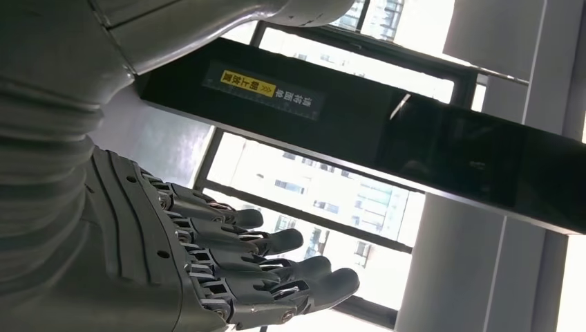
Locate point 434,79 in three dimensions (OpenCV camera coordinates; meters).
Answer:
(1.213, -0.775, 2.521)

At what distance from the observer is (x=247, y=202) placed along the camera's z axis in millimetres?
2247

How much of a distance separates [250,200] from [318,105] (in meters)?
1.821

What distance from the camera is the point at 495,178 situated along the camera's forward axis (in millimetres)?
467

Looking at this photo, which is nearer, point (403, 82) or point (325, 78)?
point (325, 78)

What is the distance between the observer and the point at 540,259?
1970 mm

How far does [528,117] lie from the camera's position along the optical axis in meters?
2.231

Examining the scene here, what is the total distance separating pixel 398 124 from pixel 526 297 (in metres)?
2.184

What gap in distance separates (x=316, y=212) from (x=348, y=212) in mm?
237

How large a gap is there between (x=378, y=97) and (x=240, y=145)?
1930 millimetres

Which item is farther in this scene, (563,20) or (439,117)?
(563,20)

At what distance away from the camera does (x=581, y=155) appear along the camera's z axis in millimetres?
469

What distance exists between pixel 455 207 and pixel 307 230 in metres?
1.051

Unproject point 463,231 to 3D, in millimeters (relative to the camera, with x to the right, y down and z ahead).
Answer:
(1182, 421, 2040)

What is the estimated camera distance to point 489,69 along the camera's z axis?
2.390m

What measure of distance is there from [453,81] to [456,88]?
0.060 metres

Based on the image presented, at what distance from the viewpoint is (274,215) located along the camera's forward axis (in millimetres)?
2248

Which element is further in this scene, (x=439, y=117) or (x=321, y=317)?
(x=321, y=317)

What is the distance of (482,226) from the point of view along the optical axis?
6.697 feet

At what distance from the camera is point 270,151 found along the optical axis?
91.61 inches

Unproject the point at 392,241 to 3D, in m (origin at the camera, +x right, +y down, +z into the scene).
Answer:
(0.735, 0.515, 2.164)
